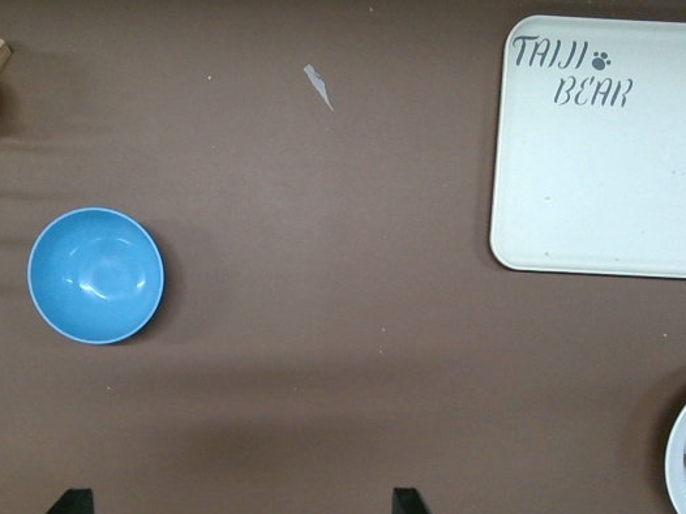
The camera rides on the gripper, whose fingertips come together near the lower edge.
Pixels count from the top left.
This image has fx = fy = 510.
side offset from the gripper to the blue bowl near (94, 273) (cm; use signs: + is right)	-18.3
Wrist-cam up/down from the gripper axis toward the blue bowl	up
